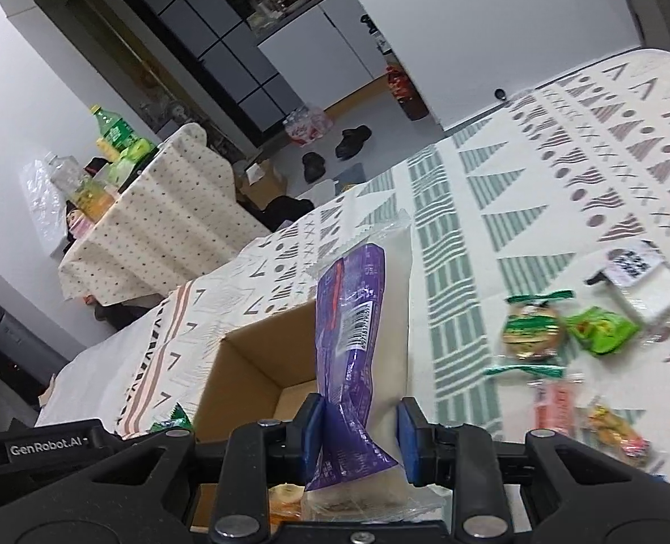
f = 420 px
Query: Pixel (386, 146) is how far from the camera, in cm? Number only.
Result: 190.9
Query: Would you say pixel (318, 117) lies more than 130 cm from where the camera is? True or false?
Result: true
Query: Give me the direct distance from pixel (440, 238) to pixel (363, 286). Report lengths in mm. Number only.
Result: 347
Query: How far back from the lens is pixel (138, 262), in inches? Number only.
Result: 37.6
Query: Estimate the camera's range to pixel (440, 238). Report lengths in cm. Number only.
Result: 47.6
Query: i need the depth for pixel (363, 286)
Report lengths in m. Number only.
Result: 0.150
